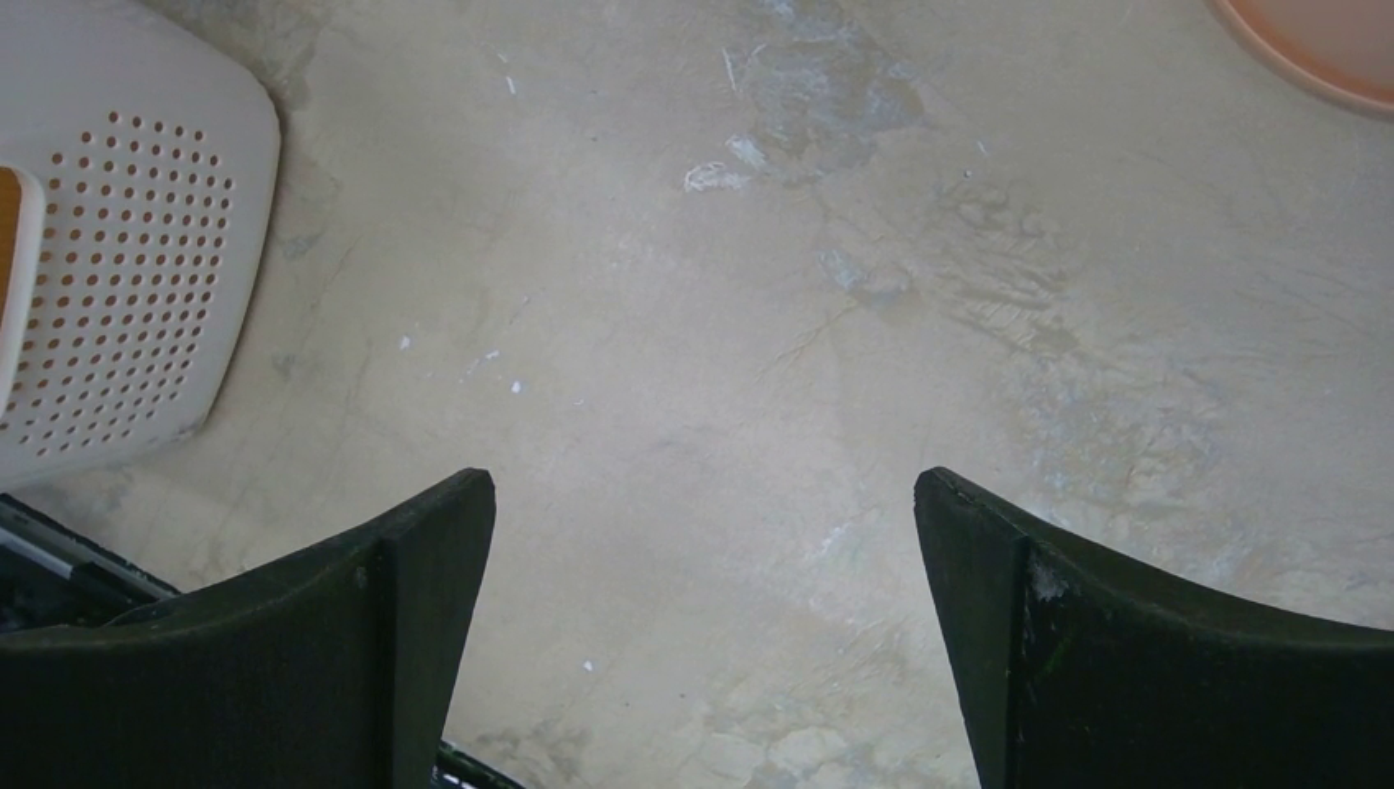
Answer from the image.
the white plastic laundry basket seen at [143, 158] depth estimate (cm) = 31.4
